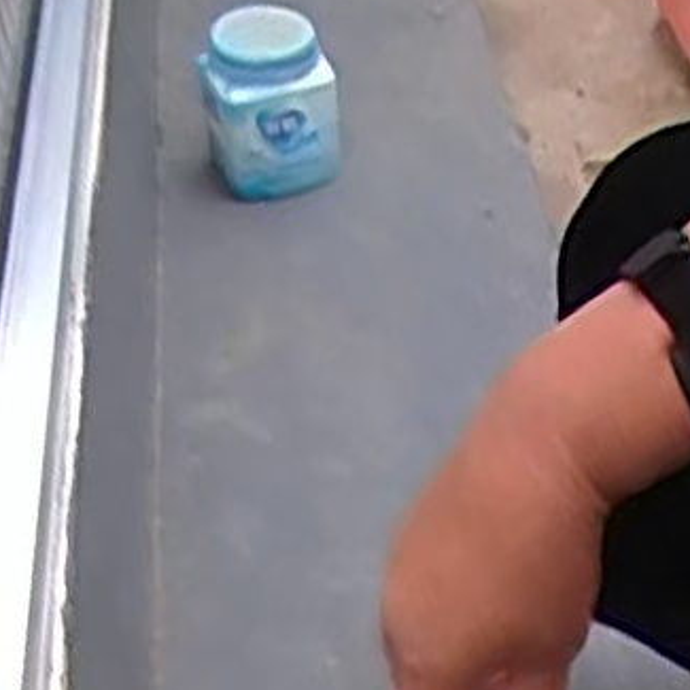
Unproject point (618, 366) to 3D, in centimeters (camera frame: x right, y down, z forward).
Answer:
(8.5, 0.7, 46.4)

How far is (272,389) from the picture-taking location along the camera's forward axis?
0.979 m

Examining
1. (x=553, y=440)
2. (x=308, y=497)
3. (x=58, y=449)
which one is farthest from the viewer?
(x=308, y=497)

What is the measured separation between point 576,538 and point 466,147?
3.219ft

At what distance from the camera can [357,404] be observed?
98.9 cm

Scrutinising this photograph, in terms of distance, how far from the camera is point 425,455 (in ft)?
3.264

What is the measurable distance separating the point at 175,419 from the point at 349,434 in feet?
0.364

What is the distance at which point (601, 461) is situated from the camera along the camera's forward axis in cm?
46.4

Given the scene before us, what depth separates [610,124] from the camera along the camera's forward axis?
5.051ft

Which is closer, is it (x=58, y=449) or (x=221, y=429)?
(x=58, y=449)

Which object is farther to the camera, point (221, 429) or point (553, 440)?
point (221, 429)

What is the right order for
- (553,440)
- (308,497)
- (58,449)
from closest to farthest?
(553,440) → (58,449) → (308,497)

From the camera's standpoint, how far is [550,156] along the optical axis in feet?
4.790

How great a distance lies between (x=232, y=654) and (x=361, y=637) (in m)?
0.072

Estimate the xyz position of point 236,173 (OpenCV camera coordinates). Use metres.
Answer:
(-0.082, -0.131, 1.174)

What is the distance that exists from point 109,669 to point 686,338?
0.458 m

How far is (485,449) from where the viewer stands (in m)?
0.478

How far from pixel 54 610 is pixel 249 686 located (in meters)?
0.167

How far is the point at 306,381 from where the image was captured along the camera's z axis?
3.209ft

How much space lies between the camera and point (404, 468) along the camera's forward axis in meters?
0.978

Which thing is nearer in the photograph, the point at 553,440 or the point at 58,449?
the point at 553,440

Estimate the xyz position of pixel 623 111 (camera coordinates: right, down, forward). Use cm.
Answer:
(28.7, -24.1, 155.3)

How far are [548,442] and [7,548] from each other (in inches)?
24.61
